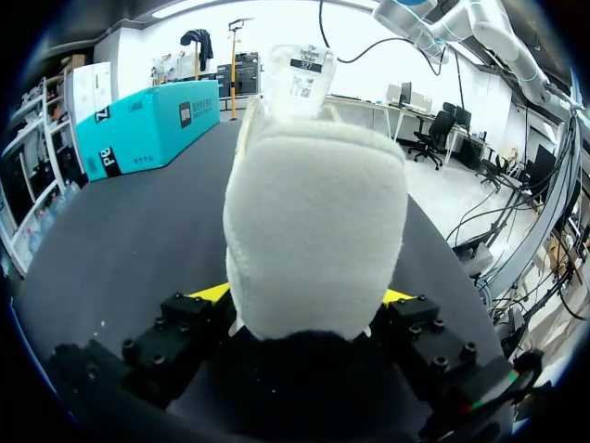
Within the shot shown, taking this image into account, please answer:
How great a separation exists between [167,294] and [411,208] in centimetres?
28.8

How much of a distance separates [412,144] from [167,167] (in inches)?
150.10

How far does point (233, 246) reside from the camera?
0.182ft

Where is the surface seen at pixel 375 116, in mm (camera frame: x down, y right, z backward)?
(-1736, 1328, -2713)

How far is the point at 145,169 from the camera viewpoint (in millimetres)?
292

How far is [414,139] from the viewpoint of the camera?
9.436 ft

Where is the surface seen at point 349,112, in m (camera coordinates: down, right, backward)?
(-1.750, 0.871, -2.722)

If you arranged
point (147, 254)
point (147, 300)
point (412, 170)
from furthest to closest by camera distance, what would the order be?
1. point (412, 170)
2. point (147, 254)
3. point (147, 300)

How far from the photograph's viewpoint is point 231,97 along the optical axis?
2.126 meters

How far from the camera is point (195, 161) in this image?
31.7cm

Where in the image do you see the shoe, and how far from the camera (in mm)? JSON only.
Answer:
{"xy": [313, 222], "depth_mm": 50}

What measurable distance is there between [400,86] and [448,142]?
4.121 ft

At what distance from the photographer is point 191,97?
35.0 centimetres

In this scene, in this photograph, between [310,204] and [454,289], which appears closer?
[310,204]

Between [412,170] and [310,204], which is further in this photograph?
[412,170]

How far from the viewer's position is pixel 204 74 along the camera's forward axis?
1849 millimetres

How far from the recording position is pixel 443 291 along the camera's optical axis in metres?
0.131

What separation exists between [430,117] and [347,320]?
3.723 metres
